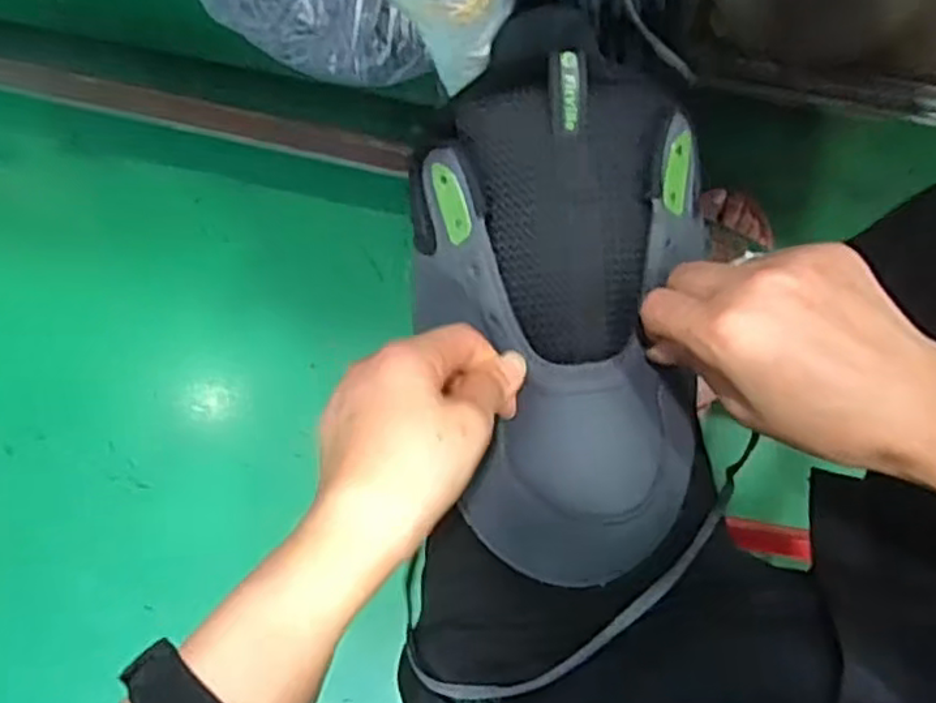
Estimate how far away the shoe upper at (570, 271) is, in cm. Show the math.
Endpoints: (560, 5), (560, 589)
True size ≈ 27.6 cm
Size in pixels = 589 - 5 = 584 px
Focal length ≈ 800 px
Depth = focal length · true size / size in pixels = 800 · 27.6 / 584 = 37.8 cm
